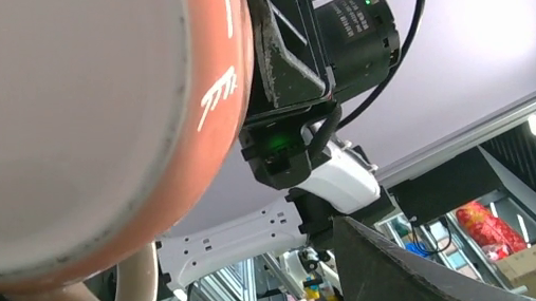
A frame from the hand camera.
(1) In the left-right direction, how far is the peach-pink mug from the fingers?
Solution: Left 1.9 cm
